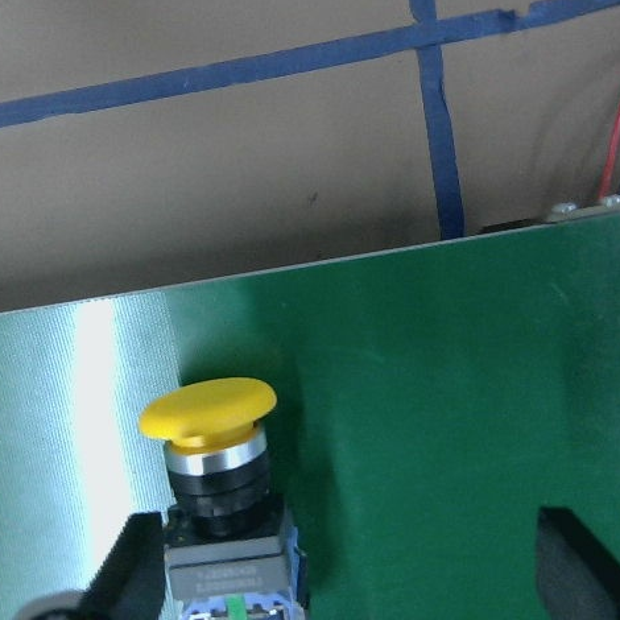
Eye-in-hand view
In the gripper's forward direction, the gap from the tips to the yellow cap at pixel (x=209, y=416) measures 1.0 cm.
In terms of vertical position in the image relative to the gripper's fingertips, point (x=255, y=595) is further down.
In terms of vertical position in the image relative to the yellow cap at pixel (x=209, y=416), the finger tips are further down.
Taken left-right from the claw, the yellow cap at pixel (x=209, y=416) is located 3.7 cm to the left.
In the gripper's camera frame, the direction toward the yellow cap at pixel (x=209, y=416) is up.
